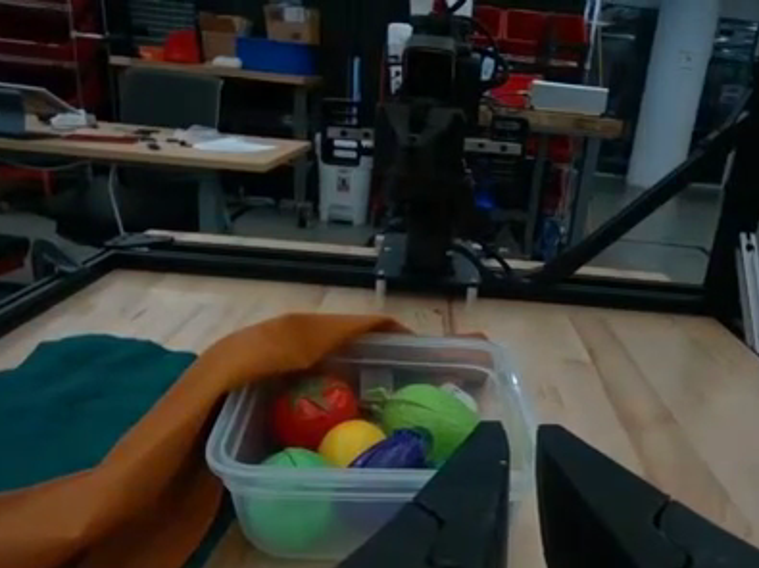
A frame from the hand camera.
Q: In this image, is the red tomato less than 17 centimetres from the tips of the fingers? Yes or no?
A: no
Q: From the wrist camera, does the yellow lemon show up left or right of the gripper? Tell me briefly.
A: Left, as far as I can tell.
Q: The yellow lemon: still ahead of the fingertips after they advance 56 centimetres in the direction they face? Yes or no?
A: no
